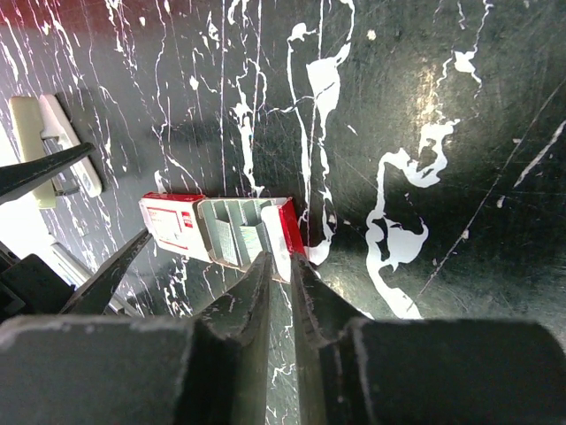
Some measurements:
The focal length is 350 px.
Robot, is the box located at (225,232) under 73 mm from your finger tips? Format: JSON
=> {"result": true}
